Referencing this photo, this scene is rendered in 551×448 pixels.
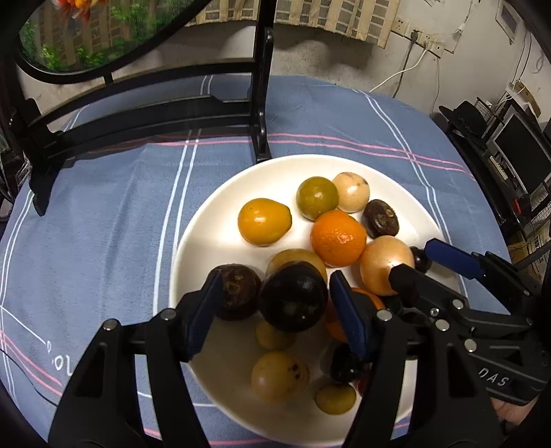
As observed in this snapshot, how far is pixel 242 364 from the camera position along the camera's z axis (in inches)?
4.86

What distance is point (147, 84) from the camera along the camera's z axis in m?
0.157

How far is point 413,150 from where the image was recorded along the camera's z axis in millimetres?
268

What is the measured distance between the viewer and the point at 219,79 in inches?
12.91

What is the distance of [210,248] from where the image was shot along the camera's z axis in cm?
15.6

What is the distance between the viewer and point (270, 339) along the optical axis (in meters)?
0.122

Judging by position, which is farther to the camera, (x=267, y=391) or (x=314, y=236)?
(x=314, y=236)

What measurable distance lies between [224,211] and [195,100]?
0.137 metres

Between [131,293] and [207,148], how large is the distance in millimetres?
186

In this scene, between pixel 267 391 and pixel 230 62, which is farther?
pixel 230 62

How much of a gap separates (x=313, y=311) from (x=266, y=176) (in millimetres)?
125

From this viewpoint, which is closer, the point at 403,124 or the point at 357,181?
the point at 357,181

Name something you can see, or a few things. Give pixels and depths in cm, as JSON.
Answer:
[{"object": "blue striped cloth", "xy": [103, 224], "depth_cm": 16.6}, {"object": "dark purple fruit", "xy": [293, 296], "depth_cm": 10.6}, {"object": "white plate", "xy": [210, 224], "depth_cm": 15.9}, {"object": "black stand", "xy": [262, 103], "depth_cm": 20.0}, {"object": "tan round fruit", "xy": [382, 265], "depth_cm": 13.2}]

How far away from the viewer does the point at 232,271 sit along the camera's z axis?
14.2 cm

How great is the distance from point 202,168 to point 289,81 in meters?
0.258

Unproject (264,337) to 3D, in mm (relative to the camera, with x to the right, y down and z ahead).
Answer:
(-7, 78, 124)

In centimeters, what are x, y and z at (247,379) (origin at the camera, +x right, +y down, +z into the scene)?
(-1.9, 11.1, 11.4)

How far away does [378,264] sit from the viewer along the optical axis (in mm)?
134
